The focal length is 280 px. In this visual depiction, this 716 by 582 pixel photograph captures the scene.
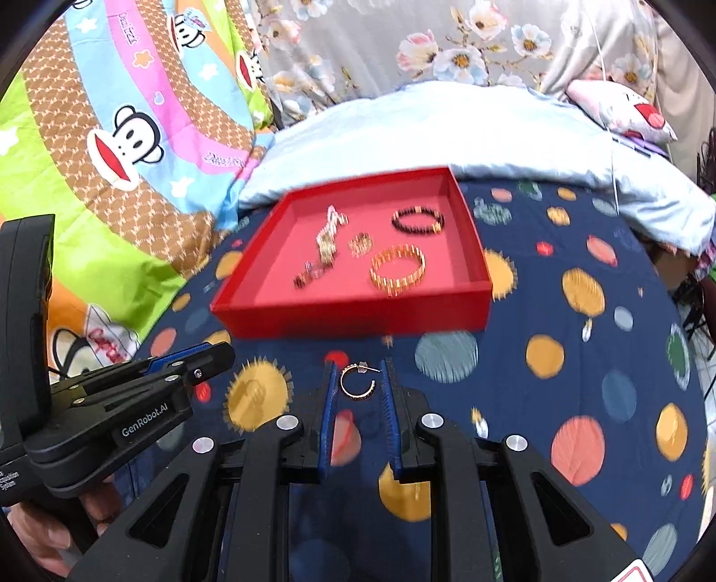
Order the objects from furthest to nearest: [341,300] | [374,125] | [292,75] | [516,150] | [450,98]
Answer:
[292,75], [450,98], [374,125], [516,150], [341,300]

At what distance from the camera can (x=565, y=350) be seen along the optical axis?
0.568 ft

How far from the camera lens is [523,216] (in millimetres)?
298

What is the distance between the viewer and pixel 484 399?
17.1 centimetres

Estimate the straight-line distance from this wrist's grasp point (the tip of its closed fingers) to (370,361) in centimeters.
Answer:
8.8

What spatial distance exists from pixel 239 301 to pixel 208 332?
6.2cm

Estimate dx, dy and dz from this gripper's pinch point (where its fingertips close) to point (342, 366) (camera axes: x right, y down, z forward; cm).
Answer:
(-1.5, 1.6, 8.9)

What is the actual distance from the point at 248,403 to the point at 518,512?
21.8cm

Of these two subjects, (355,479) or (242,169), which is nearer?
(355,479)

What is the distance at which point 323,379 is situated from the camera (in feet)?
0.34

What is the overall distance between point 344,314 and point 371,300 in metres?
0.03

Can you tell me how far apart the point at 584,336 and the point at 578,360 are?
2.6 cm

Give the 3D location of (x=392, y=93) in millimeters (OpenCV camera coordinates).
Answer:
(136, -855, 902)

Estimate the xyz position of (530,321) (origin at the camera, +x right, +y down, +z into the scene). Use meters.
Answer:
(0.143, 0.017, 0.201)

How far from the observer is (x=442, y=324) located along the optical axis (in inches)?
8.19

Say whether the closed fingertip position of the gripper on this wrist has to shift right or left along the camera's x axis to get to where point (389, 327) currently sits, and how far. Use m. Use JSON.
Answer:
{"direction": "right", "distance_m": 0.022}

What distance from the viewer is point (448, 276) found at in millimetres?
257

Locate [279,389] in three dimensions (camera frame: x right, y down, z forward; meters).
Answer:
(-0.067, 0.073, 0.216)

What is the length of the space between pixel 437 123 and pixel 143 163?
68.2 cm

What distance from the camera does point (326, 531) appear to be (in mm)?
132

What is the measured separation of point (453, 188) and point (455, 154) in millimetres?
141

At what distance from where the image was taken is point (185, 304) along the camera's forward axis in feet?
1.13

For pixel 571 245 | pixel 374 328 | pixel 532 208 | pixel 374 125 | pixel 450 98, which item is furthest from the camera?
pixel 450 98

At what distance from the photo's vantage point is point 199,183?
1.603ft

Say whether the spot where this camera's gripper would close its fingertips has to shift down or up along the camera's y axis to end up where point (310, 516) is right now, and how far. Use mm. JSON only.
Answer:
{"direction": "down", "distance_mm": 106}

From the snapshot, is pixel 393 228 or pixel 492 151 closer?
pixel 393 228
